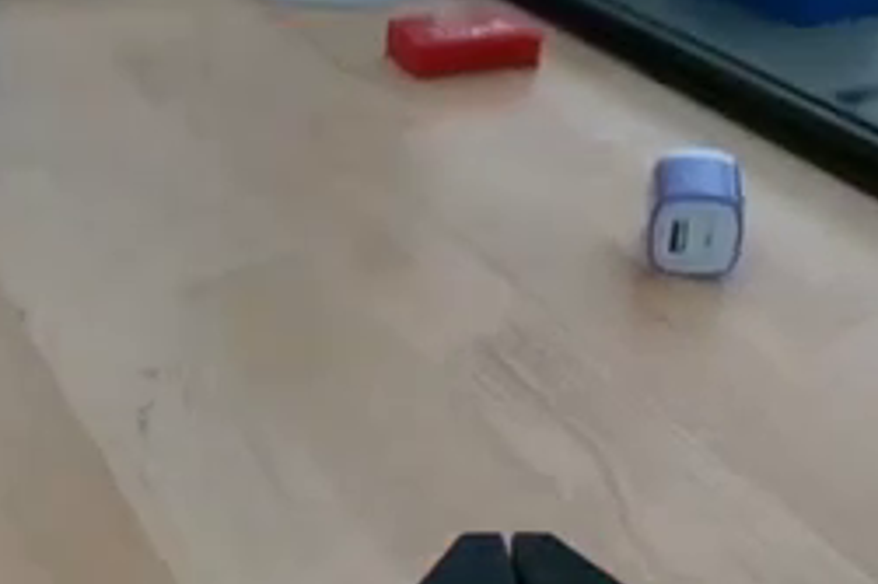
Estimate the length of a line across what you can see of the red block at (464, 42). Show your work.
True size ~ 6.9 cm
Edges: (386, 49), (539, 37)
Apparent size = sqrt((539 - 386)**2 + (49 - 37)**2) = 153 px
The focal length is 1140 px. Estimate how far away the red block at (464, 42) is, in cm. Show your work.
Distance from the camera = focal length * true size / apparent size = 1140 * 6.9 / 153 = 51.4 cm
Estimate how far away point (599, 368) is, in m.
0.329
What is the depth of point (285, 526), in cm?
27.2
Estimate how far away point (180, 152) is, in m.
0.429
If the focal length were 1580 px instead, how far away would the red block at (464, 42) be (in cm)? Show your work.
Distance from the camera = focal length * true size / apparent size = 1580 * 6.9 / 153 = 71.3 cm
